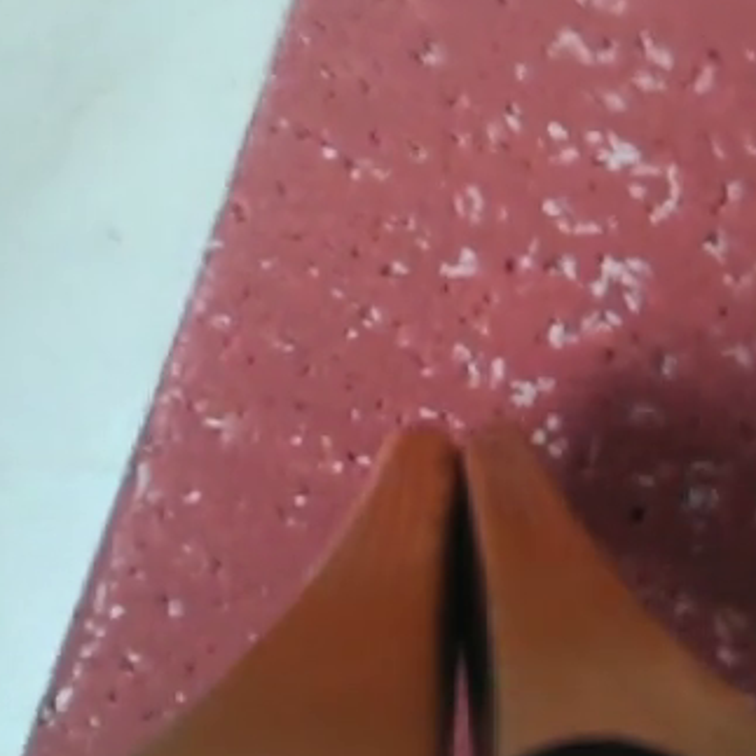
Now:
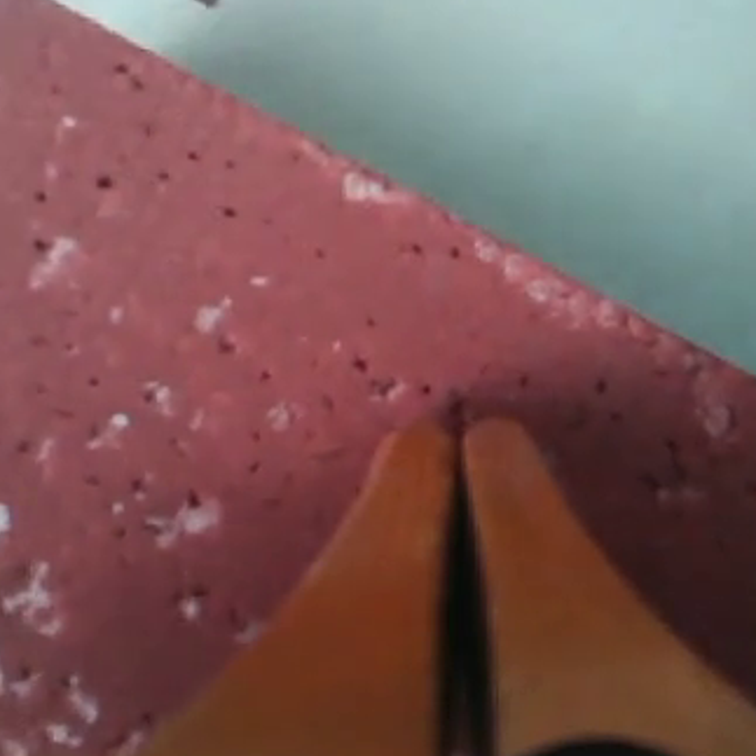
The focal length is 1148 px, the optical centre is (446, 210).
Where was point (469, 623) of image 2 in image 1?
on the gripper
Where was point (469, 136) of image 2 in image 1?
out of view
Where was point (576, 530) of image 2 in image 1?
on the gripper
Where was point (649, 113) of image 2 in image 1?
out of view
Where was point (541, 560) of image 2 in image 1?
on the gripper
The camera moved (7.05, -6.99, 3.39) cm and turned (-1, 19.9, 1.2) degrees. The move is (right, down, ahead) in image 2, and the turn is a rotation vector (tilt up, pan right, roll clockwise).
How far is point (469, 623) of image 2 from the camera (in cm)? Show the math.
Match in image 1: it moves with the camera, so can't triangulate
Depth by eye ~ 10.3 cm
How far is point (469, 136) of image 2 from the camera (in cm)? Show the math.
Match in image 1: out of view, so can't triangulate
Depth by eye ~ 18.4 cm
